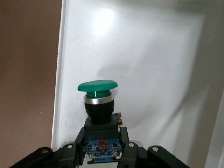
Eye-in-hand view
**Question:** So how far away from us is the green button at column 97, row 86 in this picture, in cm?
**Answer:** 12.1 cm.

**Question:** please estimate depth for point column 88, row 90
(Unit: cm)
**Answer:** 12.2 cm.

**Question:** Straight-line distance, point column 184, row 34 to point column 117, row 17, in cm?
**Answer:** 10.9 cm.

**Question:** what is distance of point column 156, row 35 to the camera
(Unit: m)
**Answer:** 0.212 m.

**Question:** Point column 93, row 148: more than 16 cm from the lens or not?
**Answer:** Nope.

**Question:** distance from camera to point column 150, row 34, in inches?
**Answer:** 8.3 in.

